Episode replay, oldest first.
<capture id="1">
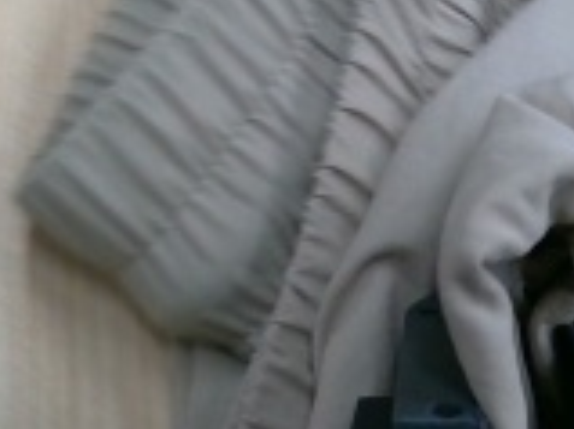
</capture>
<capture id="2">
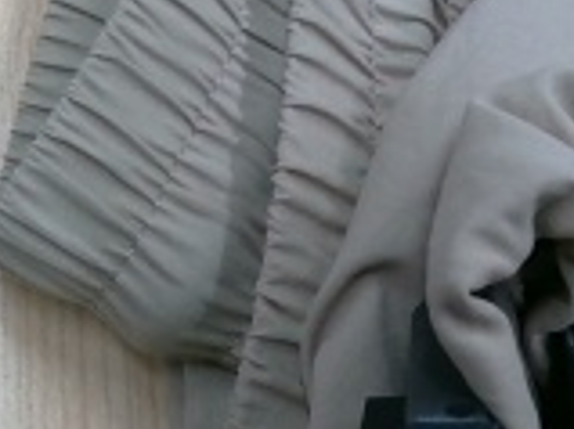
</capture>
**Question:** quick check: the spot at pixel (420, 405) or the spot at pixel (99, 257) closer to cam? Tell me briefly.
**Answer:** The spot at pixel (420, 405) is nearer.

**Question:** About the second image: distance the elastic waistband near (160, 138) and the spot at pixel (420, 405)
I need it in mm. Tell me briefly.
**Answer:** Roughly 49 mm.

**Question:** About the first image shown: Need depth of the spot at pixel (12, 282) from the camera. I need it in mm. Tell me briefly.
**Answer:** 120 mm.

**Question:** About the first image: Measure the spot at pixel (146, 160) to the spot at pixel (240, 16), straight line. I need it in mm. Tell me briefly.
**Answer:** Looks like 29 mm.

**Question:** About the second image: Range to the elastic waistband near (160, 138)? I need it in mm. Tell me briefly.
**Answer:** Its depth is about 103 mm.

